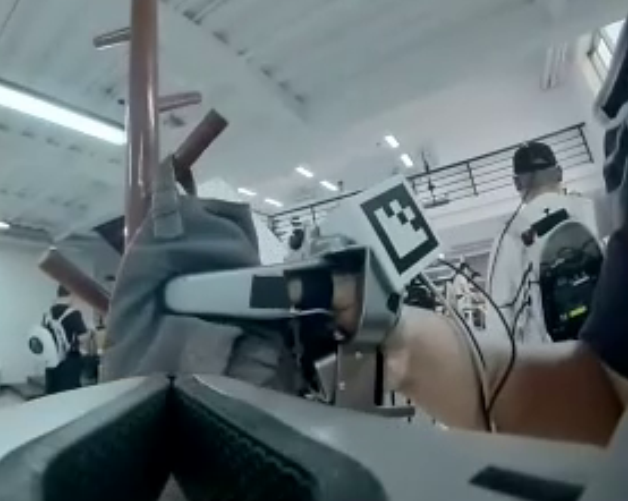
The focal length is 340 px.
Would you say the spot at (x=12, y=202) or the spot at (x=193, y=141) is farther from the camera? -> spot at (x=12, y=202)
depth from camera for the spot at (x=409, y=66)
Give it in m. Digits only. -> 2.61
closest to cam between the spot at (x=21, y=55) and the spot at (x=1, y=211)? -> spot at (x=21, y=55)
